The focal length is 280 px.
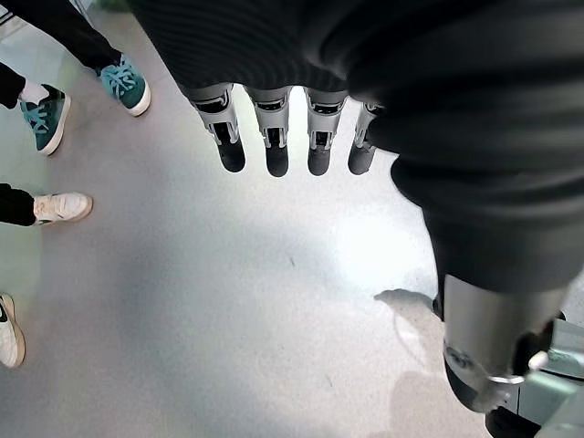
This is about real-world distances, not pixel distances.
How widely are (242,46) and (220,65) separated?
0.037 feet

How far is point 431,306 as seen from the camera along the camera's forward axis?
0.575 metres

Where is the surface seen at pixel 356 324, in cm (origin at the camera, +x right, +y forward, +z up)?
(12.5, 61.7, -18.9)

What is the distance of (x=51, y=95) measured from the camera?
1.062 m

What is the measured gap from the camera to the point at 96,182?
1015 mm

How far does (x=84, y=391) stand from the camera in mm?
847

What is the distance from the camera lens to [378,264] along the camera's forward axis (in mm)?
629

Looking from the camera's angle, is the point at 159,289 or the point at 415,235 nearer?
the point at 415,235

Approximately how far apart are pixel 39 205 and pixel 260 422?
988 millimetres

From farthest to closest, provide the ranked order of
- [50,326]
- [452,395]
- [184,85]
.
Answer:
[50,326]
[452,395]
[184,85]

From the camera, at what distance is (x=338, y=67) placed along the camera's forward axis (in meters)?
0.059

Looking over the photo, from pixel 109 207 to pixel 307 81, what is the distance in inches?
43.16

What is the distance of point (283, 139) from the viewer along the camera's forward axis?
18.4cm

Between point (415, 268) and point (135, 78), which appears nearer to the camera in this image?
point (415, 268)

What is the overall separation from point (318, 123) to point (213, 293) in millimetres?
691

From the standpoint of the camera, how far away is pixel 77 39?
0.925 metres

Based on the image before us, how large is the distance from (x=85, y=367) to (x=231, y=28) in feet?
3.649

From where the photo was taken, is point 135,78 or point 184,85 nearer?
point 184,85

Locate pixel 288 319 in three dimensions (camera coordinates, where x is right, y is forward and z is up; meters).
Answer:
(-0.022, 0.670, -0.195)

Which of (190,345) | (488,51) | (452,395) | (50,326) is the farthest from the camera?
(50,326)

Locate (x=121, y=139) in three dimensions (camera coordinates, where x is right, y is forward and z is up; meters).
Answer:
(-0.629, 1.019, 0.350)

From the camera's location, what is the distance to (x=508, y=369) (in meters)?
0.078

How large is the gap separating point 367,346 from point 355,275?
0.150 meters
